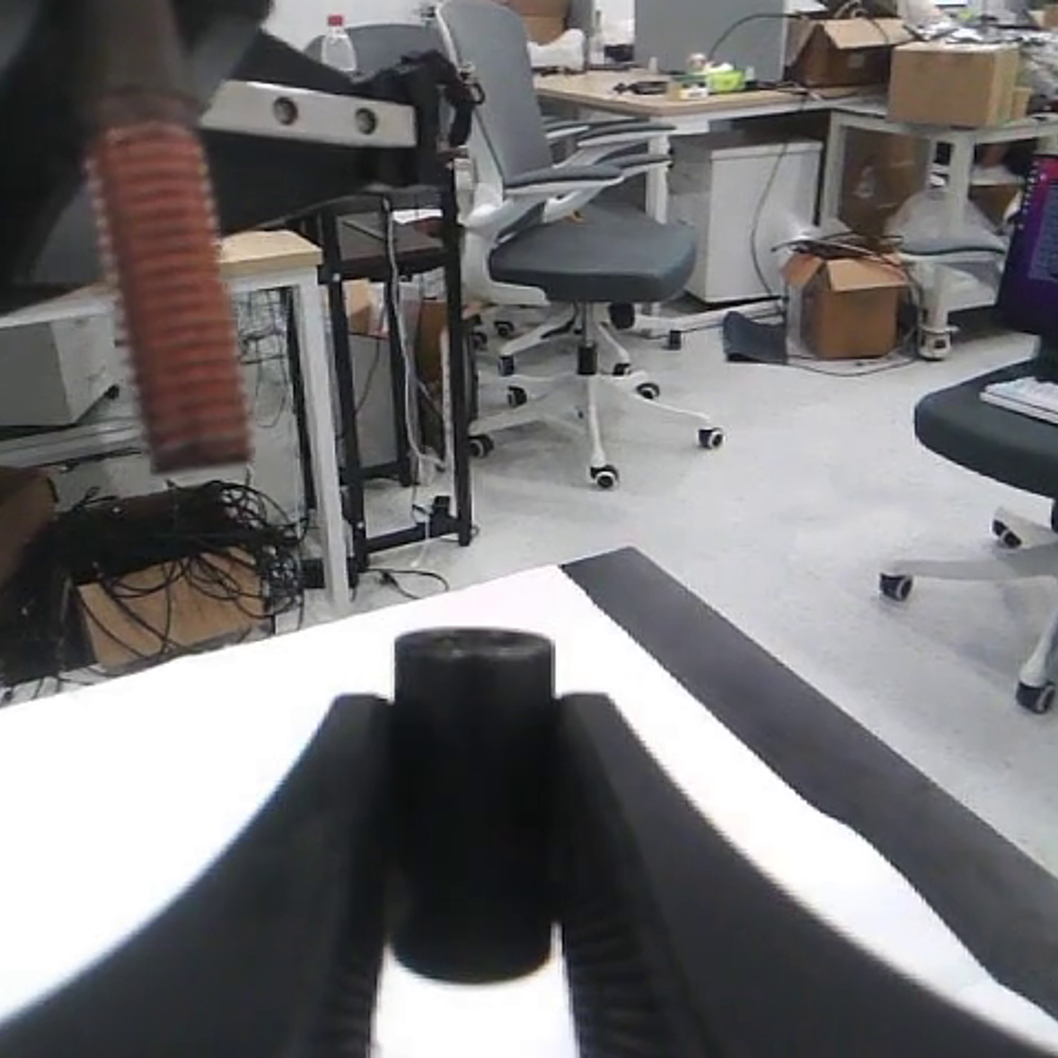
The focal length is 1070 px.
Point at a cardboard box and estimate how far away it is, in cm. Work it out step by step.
Location: (851, 296)
Opposite edges: (792, 305), (898, 310)
Size in pixels = √((898 − 792)² + (310 − 305)²) = 106 px
True size ≈ 32.7 cm
Depth = focal length × true size / size in pixels = 1070 × 32.7 / 106 = 330.1 cm
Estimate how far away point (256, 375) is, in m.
3.226
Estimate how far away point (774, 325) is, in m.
3.571
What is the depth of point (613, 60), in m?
4.096
